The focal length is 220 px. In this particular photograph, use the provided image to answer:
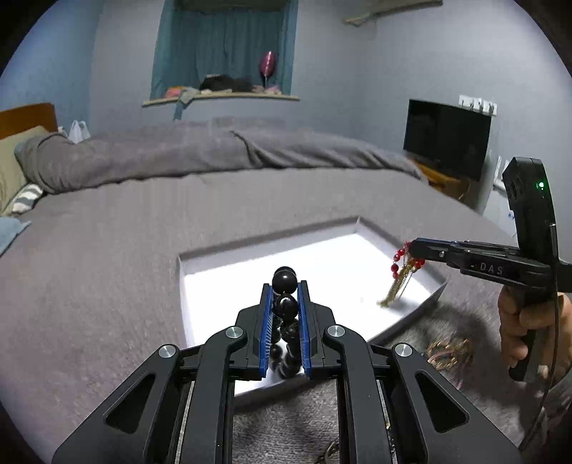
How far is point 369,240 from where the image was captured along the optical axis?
0.348 metres

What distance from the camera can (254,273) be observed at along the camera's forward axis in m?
0.281

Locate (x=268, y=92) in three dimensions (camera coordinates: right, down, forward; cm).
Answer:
(-19.4, -155.5, 202.9)

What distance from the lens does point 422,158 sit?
4.472ft

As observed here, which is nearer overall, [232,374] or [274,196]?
[232,374]

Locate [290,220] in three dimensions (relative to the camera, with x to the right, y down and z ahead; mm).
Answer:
(8, -29, 409)

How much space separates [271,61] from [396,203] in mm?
2566

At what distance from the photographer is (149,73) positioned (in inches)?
53.51

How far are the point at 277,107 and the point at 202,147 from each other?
174.8 cm

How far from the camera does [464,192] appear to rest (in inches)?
44.13

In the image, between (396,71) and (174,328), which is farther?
(396,71)

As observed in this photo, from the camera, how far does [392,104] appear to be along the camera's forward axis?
167.2cm

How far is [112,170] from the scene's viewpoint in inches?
22.29

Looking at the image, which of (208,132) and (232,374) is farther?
(208,132)

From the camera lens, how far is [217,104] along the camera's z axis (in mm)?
1826

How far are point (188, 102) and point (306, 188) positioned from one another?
1.899 m

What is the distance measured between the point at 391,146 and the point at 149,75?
8.110ft

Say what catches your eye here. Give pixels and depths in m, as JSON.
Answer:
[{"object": "folded grey duvet", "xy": [215, 150], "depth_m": 0.657}]
